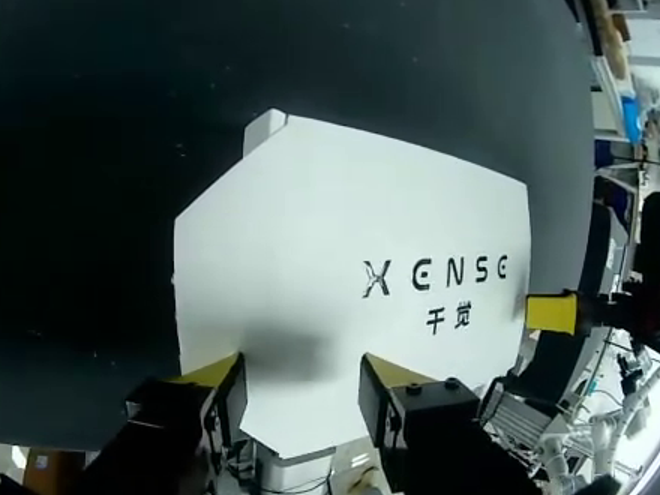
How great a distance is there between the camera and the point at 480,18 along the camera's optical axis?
21.6cm

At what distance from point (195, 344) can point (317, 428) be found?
0.073 m

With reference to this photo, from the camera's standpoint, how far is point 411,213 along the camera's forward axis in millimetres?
146

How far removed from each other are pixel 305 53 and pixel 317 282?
0.118 metres

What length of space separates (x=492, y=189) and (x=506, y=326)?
0.107 meters

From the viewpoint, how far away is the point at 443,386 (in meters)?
0.083

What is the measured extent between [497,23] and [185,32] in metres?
0.301

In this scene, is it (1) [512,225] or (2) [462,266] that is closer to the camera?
(2) [462,266]

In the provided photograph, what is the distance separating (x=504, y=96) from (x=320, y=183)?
0.808ft

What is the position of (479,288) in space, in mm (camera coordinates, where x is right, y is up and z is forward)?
(95, -26, 185)

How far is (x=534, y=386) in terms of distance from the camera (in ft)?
3.137

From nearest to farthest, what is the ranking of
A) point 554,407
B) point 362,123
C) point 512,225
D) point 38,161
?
1. point 38,161
2. point 362,123
3. point 512,225
4. point 554,407

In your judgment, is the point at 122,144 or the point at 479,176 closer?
the point at 122,144

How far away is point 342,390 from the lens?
13.7 centimetres

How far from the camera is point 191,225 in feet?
0.334

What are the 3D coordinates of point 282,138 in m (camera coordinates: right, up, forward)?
(-0.017, 0.040, 0.111)

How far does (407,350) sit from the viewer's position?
15.8 cm

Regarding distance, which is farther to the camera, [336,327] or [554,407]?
[554,407]

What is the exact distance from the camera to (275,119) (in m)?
0.108

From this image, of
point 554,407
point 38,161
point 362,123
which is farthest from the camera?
point 554,407

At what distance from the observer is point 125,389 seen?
125 millimetres

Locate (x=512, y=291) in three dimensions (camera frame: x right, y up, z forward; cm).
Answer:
(13.9, -3.3, 21.1)
